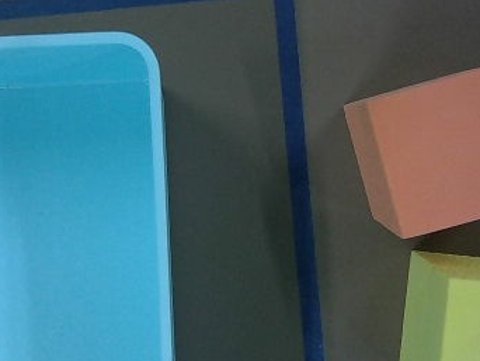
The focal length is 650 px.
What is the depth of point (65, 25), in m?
0.334
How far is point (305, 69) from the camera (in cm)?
33.0
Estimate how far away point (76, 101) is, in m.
0.333
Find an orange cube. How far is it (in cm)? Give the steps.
Pixel: (444, 148)
Edges: (426, 81), (464, 222)
Apparent size = √((464 − 426)² + (222 − 81)²) = 146 px
Actual size ≈ 6.1 cm
Distance = focal length × actual size ÷ apparent size = 650 × 6.1 ÷ 146 = 27.2 cm
